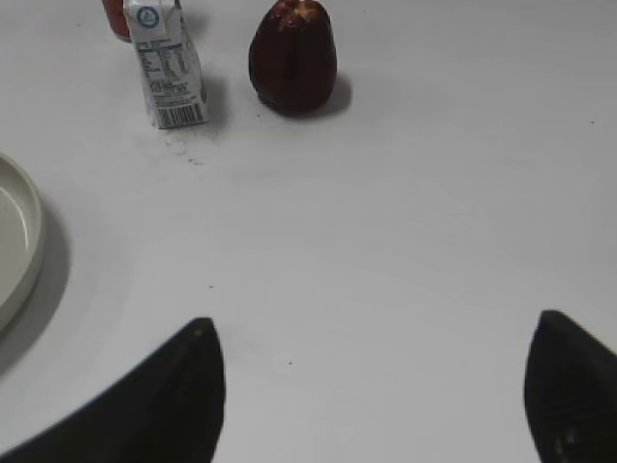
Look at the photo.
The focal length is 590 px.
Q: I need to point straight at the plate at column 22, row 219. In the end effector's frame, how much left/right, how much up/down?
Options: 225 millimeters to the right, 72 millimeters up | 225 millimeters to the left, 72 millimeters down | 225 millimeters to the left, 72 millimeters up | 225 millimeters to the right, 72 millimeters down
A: 225 millimeters to the left, 72 millimeters down
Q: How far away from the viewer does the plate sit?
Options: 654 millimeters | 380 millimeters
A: 380 millimeters
